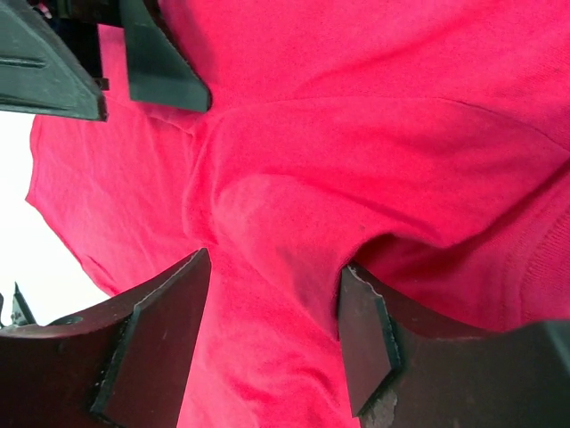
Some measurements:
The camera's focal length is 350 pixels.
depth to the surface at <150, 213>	30.3 centimetres
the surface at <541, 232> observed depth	12.2 centimetres
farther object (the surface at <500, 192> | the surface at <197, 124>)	the surface at <197, 124>
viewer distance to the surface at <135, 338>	7.5 centimetres
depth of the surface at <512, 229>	12.9 centimetres
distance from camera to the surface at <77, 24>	23.7 centimetres
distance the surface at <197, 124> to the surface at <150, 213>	10.1 centimetres
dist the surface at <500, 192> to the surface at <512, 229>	1.5 centimetres
